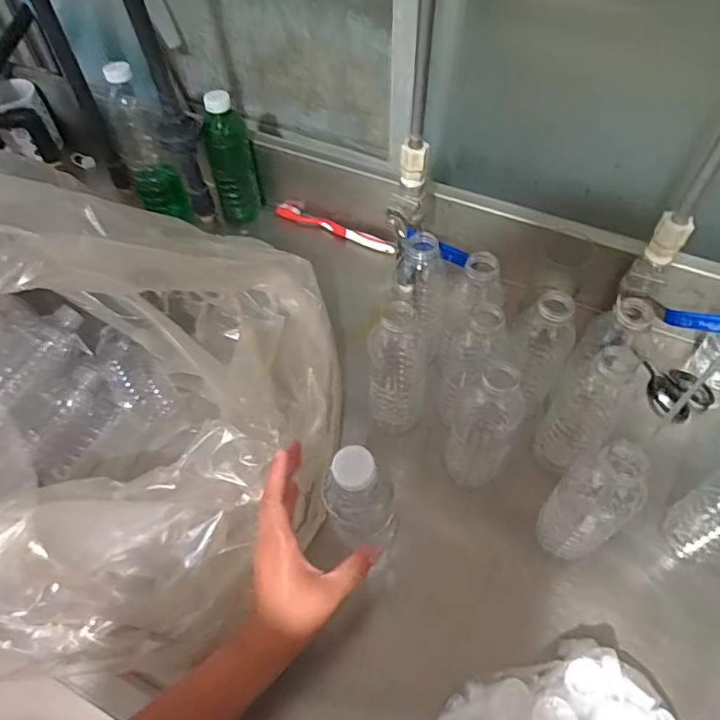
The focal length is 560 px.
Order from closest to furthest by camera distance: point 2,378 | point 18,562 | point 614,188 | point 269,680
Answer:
point 269,680
point 18,562
point 2,378
point 614,188

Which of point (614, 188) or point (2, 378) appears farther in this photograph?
point (614, 188)

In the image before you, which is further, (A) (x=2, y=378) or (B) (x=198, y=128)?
(B) (x=198, y=128)

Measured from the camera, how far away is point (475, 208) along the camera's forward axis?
65.8 centimetres

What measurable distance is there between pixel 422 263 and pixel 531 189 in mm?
243

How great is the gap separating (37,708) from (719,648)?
158.0 centimetres

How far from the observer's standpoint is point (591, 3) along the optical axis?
0.627 meters

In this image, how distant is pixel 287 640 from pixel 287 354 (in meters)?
0.302

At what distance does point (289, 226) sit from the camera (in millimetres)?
817

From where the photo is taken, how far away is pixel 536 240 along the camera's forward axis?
631mm

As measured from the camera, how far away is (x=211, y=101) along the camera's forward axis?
2.232 ft

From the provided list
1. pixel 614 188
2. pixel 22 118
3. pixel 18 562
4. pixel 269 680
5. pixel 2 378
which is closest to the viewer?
pixel 269 680

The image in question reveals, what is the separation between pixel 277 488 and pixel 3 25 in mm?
1004

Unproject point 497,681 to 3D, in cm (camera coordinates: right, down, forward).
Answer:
(11.0, 25.7, 44.6)

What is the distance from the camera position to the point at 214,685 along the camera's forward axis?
385 mm

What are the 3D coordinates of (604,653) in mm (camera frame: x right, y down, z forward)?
(196, 235, 445)

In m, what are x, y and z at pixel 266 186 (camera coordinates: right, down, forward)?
(-0.135, -0.249, 0.799)

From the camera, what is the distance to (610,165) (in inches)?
25.37

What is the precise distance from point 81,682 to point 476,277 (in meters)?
0.489

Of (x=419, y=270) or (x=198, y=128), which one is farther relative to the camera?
(x=198, y=128)

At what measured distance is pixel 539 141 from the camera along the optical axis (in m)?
0.659

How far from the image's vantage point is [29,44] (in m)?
0.984

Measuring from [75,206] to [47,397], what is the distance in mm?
238
